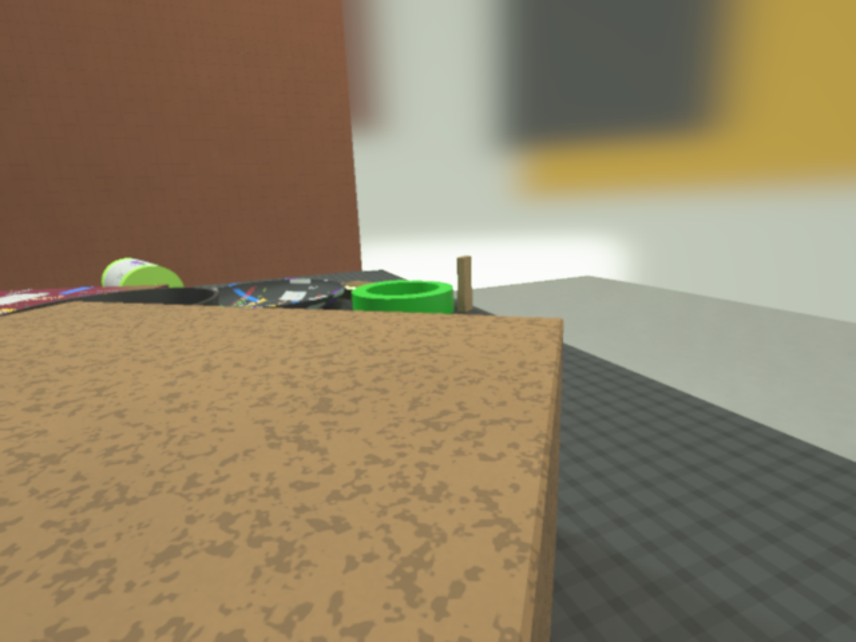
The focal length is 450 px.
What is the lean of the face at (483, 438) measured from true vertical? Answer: About 90 deg.
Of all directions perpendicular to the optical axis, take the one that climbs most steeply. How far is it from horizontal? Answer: About 76 deg.
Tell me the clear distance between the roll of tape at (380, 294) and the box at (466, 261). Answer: About 0.004 meters.
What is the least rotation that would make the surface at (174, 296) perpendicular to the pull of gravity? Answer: About 83 deg.
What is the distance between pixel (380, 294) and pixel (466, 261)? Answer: About 0.108 meters.
